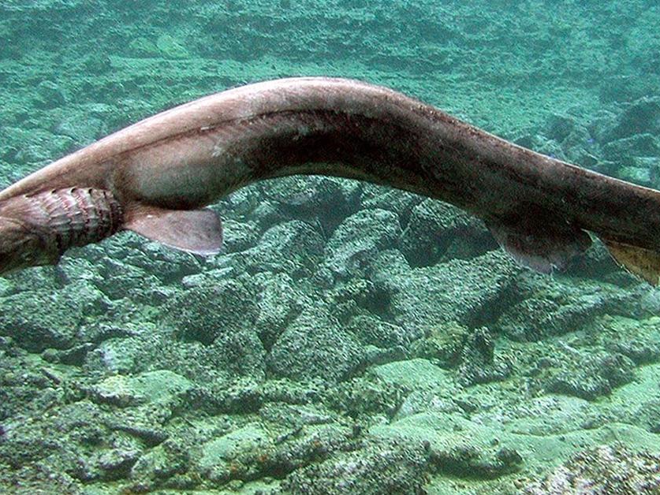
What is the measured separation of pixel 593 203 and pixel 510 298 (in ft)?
14.2

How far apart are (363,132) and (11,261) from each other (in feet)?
4.35

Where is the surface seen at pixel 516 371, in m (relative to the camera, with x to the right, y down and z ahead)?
(2.02, 1.34, 5.78)

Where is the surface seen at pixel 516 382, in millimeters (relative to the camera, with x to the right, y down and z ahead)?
(1963, 1425, 5651)

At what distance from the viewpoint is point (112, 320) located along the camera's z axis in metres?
6.30

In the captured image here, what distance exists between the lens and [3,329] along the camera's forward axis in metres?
5.75

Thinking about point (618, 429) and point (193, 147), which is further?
point (618, 429)

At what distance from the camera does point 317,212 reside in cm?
836

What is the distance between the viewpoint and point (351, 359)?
5612mm

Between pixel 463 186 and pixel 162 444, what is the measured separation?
3473mm

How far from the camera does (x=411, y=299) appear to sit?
258 inches

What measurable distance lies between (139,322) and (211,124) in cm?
470

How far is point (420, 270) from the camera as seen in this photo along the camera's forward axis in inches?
275

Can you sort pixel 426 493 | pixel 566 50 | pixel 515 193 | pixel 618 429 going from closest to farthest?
1. pixel 515 193
2. pixel 426 493
3. pixel 618 429
4. pixel 566 50

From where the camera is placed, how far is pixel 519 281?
663 cm

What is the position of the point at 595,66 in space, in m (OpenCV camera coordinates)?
(11.55, -7.86, 23.06)

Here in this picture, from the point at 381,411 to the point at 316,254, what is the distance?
9.69 ft

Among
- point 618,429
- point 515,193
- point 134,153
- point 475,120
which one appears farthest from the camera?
point 475,120

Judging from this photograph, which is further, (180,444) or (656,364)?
(656,364)

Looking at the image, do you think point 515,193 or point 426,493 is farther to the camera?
point 426,493

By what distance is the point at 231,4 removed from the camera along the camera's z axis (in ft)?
69.6

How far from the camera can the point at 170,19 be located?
21.9 metres

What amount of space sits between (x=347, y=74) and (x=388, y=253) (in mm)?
13454
